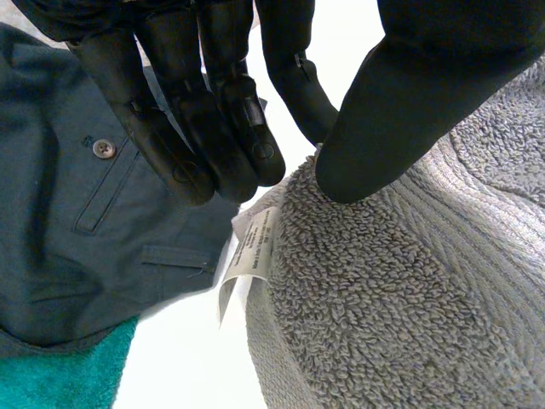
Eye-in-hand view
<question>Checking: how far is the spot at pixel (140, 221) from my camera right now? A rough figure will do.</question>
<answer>25 centimeters</answer>
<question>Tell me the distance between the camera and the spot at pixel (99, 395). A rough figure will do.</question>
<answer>22 centimeters</answer>
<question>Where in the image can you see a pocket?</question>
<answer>(106, 192)</answer>
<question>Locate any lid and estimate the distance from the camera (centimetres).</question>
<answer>not found</answer>
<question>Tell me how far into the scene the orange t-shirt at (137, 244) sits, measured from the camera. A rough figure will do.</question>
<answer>not visible</answer>
